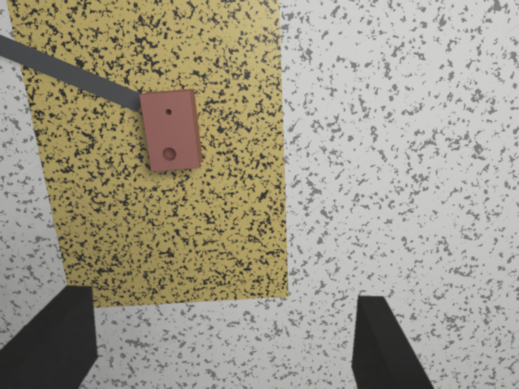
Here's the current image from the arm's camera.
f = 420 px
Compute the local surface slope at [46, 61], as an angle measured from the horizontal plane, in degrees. 0 deg
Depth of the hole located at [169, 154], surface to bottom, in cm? 1.6 centimeters
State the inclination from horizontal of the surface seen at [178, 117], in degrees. 0 deg
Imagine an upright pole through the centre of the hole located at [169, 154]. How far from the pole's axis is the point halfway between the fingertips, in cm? 8.0 centimeters
